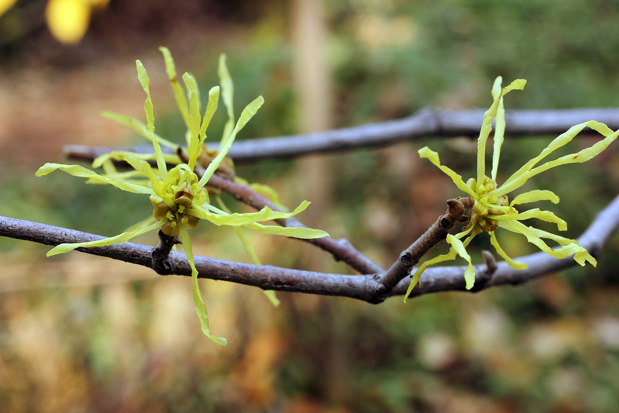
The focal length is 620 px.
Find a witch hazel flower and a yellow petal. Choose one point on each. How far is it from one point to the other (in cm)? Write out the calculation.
Witch hazel flower: pixel (182, 179), depth: about 7.9 cm
Yellow petal: pixel (196, 288), depth: about 7.7 cm
Gap across the image: about 1.4 cm
Depth gap = 7.9 - 7.7 = 0.2 cm
Straight-line distance = sqrt(gap across the image^2 + depth gap^2) = sqrt(1.4^2 + 0.2^2) = 1.4 cm
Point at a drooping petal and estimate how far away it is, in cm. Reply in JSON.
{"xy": [105, 241], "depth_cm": 7.3}
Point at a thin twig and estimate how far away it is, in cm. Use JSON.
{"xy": [419, 248], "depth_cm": 7.7}
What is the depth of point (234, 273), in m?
0.085
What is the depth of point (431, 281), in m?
0.096
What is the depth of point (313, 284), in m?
0.088
